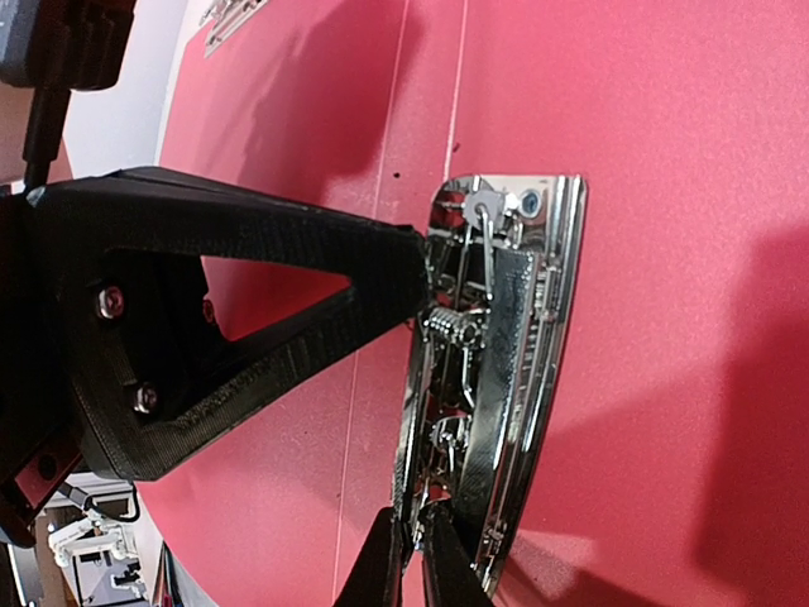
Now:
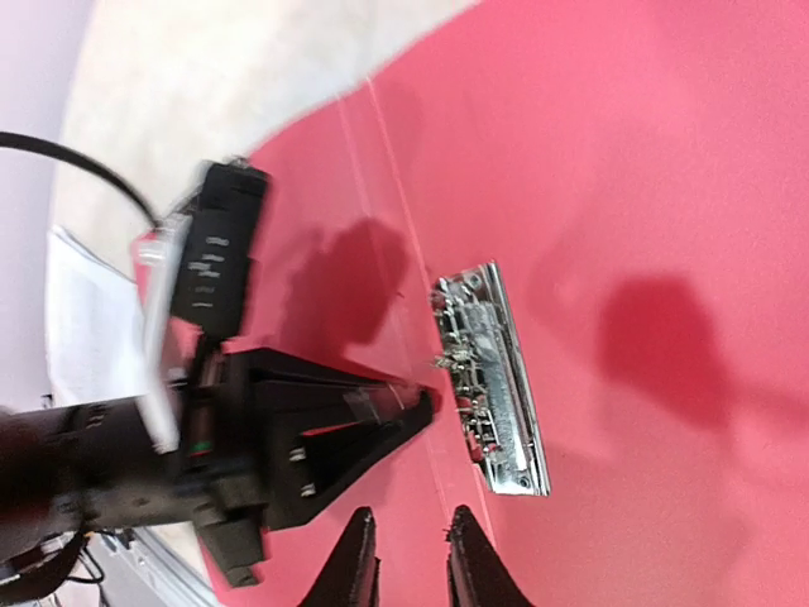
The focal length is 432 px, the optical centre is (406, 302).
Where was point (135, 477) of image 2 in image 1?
out of view
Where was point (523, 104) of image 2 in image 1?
out of view
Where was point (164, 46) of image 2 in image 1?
out of view
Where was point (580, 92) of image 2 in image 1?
out of view
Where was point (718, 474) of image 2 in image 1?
out of view
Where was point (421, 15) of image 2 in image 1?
out of view
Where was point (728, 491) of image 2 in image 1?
out of view
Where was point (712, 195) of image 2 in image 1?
out of view
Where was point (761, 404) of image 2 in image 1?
out of view
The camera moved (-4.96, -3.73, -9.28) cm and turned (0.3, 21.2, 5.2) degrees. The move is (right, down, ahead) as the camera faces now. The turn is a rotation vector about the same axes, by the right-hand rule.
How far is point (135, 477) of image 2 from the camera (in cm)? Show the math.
Match in image 1: out of view, so can't triangulate
Depth ≈ 12.8 cm
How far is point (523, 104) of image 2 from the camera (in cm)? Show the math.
Match in image 1: out of view, so can't triangulate
Depth ≈ 16.5 cm
